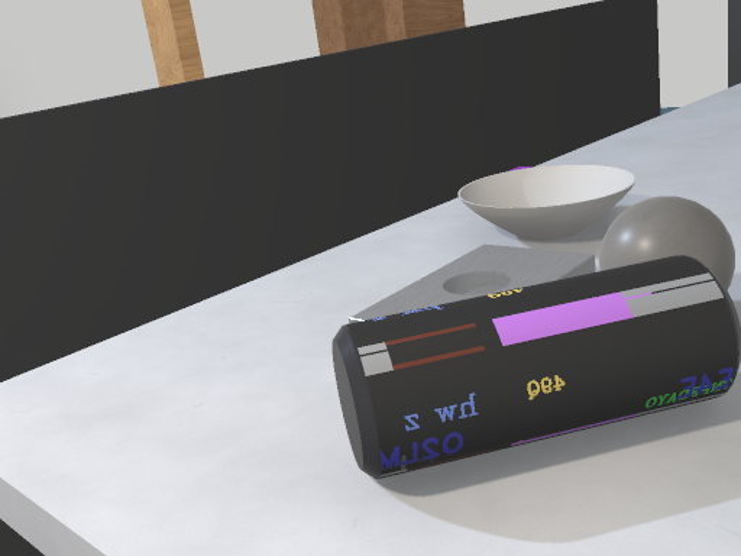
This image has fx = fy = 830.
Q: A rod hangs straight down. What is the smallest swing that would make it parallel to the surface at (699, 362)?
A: 1 deg.
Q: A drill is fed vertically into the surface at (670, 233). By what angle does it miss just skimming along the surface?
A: 41 deg.
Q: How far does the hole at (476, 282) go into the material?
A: 0.3 inches.
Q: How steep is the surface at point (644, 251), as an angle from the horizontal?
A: 64 deg.
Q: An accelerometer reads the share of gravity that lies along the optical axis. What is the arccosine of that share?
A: 72 deg.
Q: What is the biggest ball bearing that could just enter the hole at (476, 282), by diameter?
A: 1.4 inches.
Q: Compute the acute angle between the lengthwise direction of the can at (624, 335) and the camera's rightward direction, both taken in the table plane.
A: 12 deg.
